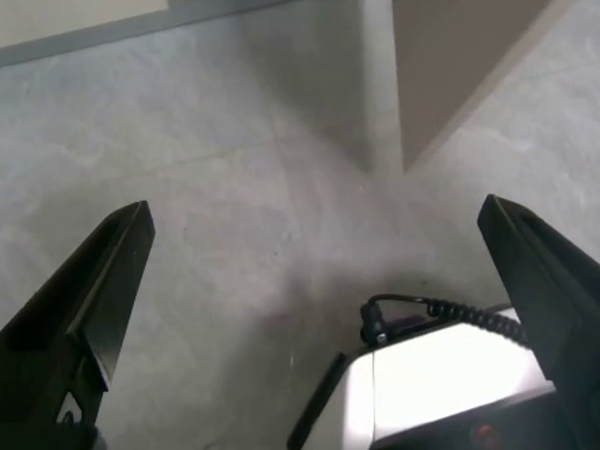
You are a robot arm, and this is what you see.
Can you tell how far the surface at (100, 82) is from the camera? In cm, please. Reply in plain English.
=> Looking through the camera, the surface at (100, 82) is about 74.1 centimeters away.
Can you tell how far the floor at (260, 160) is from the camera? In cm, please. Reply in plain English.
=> Looking through the camera, the floor at (260, 160) is about 76.2 centimeters away.
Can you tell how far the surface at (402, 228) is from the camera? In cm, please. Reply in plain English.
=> Looking through the camera, the surface at (402, 228) is about 75.6 centimeters away.
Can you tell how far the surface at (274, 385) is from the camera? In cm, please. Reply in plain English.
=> Looking through the camera, the surface at (274, 385) is about 68.3 centimeters away.
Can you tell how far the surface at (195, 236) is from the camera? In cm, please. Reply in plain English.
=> Looking through the camera, the surface at (195, 236) is about 73.0 centimeters away.
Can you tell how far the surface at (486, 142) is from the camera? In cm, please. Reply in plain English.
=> Looking through the camera, the surface at (486, 142) is about 80.1 centimeters away.
